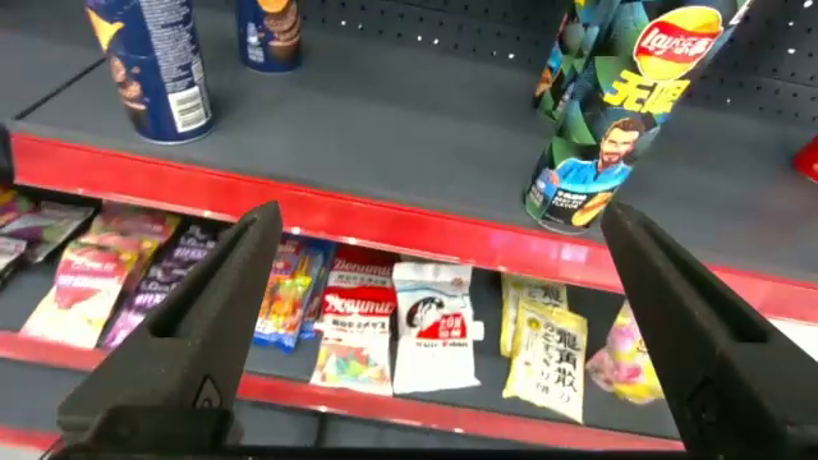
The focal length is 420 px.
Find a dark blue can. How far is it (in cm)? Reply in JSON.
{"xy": [269, 18], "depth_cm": 40.6}
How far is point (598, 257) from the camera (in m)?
0.346
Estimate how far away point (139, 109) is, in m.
0.317
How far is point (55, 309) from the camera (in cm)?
66.0
